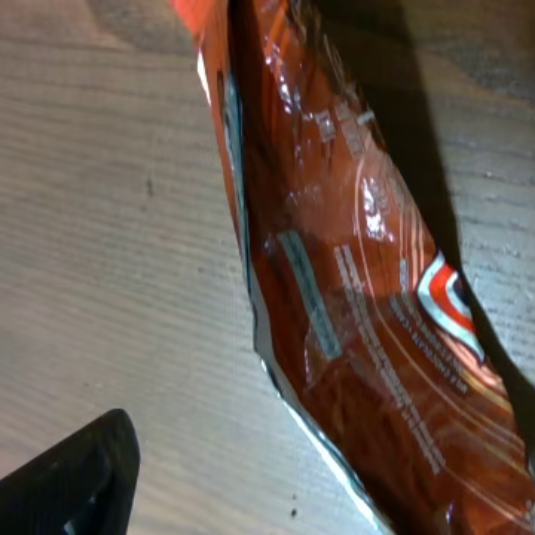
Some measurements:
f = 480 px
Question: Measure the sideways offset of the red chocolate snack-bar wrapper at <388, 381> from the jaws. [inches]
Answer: Just about 0.5 in right.

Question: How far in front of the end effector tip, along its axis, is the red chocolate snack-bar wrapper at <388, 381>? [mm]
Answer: 19 mm forward.

